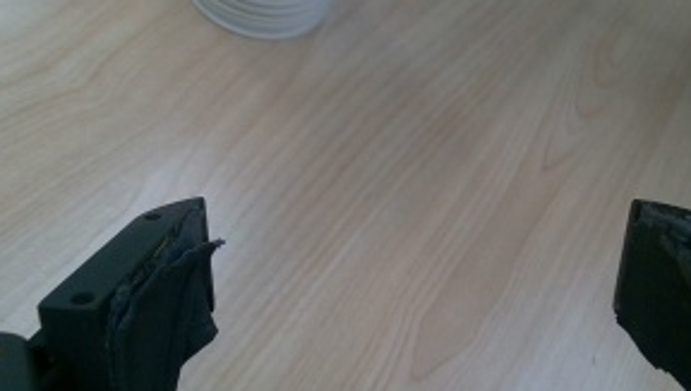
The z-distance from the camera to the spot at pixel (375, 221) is 224 millimeters.
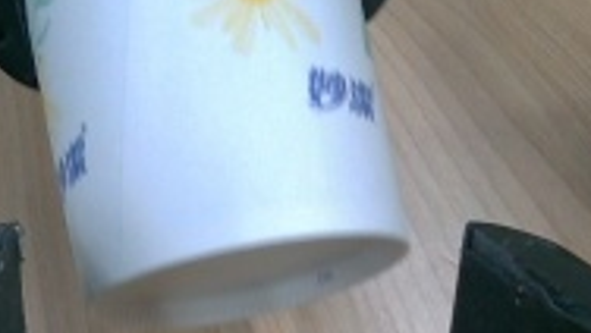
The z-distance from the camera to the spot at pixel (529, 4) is 263 millimeters.
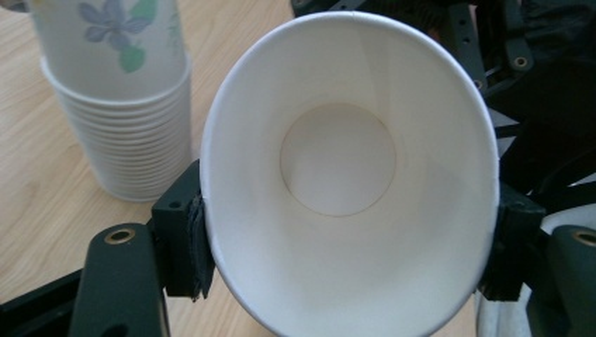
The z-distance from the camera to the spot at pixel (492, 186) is 66 millimeters.
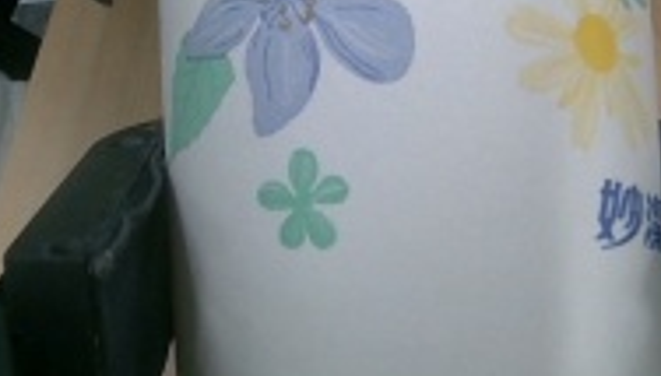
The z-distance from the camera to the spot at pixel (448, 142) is 73 millimeters.
